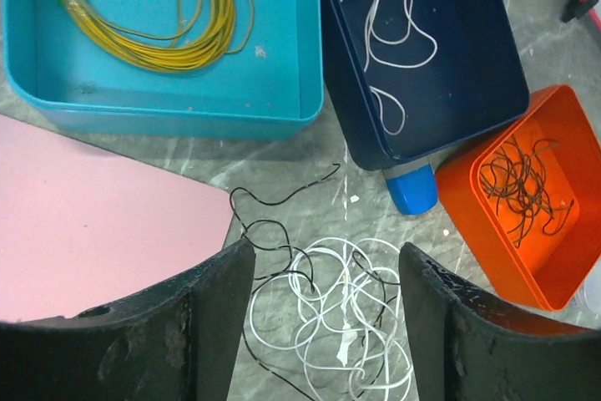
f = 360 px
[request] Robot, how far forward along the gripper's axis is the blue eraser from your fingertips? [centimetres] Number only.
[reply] 14.5
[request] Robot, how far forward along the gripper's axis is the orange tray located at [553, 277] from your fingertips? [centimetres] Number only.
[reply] 11.2
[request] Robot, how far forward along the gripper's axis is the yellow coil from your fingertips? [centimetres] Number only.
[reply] 16.3
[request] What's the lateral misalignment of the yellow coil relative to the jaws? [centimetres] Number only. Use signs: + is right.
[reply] -12.4
